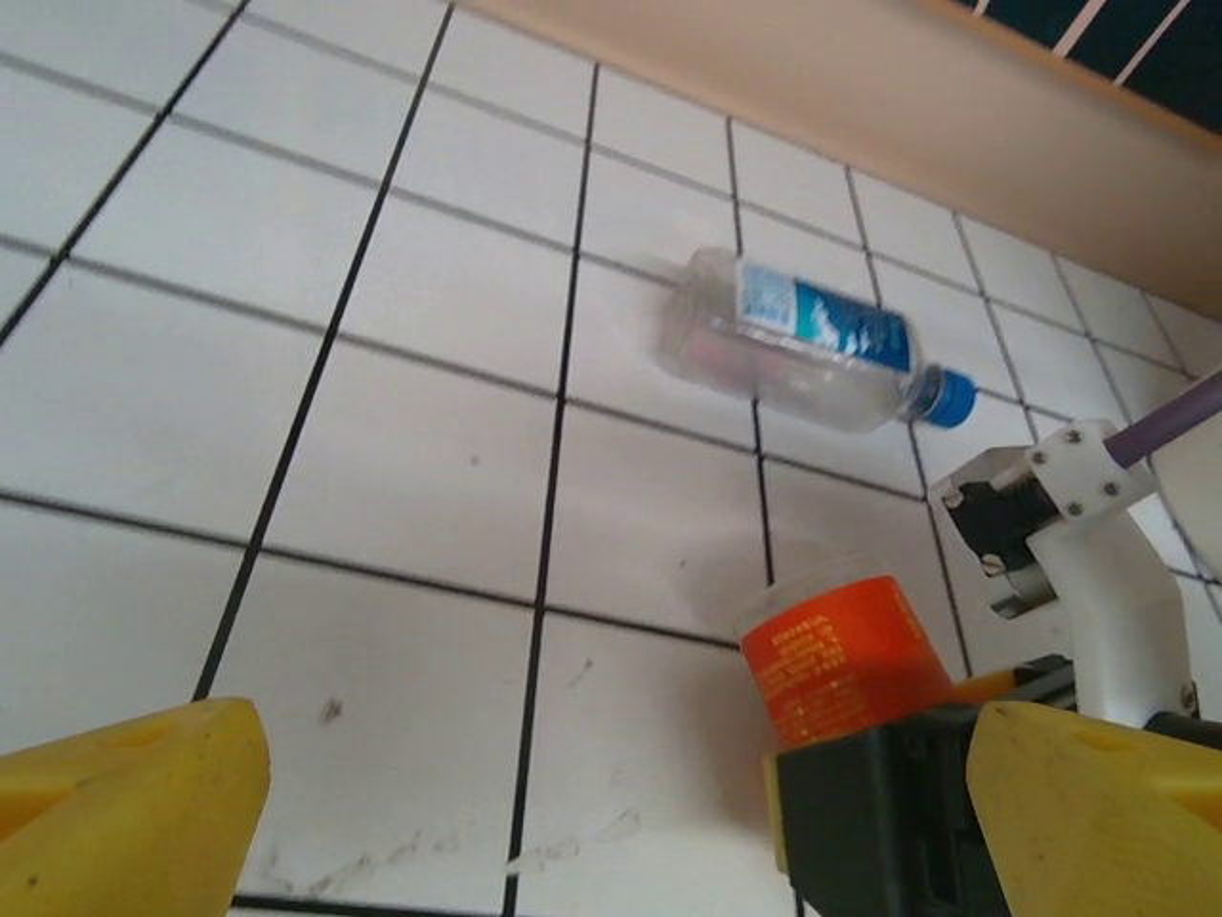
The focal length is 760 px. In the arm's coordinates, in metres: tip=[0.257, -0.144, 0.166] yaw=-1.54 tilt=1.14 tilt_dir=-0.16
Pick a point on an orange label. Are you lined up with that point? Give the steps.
Orange label: pixel (842, 663)
Spot straight below the gripper: (398, 892)
Error right in the image ≈ 0.119 m
Error up in the image ≈ 0.063 m
Image right, in the arm's axes = (cos(yaw), sin(yaw)) = (cos(-1.54), sin(-1.54)) = (0.031, -1.000)
Image up, in the arm's axes = (-sin(yaw), cos(yaw)) = (1.000, 0.031)
Move = error right × image right + error up × image up = 0.119 × (0.031, -1.000) + 0.063 × (1.000, 0.031) = (0.067, -0.117) m
Target = tip + move = (0.257, -0.144) + (0.067, -0.117) = (0.324, -0.261) m
Length of the move = √(0.067² + (-0.117)²) = 0.135 m
Lined up (within 0.02 m)? 0.135 ≥ 0.02, so no
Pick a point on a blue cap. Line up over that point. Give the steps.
Blue cap: pixel (957, 400)
Spot straight below the gripper: (398, 892)
Error right in the image ≈ 0.233 m
Error up in the image ≈ 0.224 m
Image right, in the arm's axes = (cos(yaw), sin(yaw)) = (cos(-1.54), sin(-1.54)) = (0.031, -1.000)
Image up, in the arm's axes = (-sin(yaw), cos(yaw)) = (1.000, 0.031)
Move = error right × image right + error up × image up = 0.233 × (0.031, -1.000) + 0.224 × (1.000, 0.031) = (0.231, -0.226) m
Target = tip + move = (0.257, -0.144) + (0.231, -0.226) = (0.488, -0.370) m
Length of the move = √(0.231² + (-0.226)²) = 0.323 m
Lined up before moving (within 0.02 m)? 0.323 ≥ 0.02, so no
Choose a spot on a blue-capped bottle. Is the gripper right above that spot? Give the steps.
Blue-capped bottle: pixel (760, 333)
Spot straight below the gripper: (398, 892)
Error right in the image ≈ 0.114 m
Error up in the image ≈ 0.219 m
Image right, in the arm's axes = (cos(yaw), sin(yaw)) = (cos(-1.54), sin(-1.54)) = (0.031, -1.000)
Image up, in the arm's axes = (-sin(yaw), cos(yaw)) = (1.000, 0.031)
Move = error right × image right + error up × image up = 0.114 × (0.031, -1.000) + 0.219 × (1.000, 0.031) = (0.223, -0.107) m
Target = tip + move = (0.257, -0.144) + (0.223, -0.107) = (0.480, -0.251) m
Length of the move = √(0.223² + (-0.107)²) = 0.247 m
Lined up (within 0.02 m)? 0.247 ≥ 0.02, so no
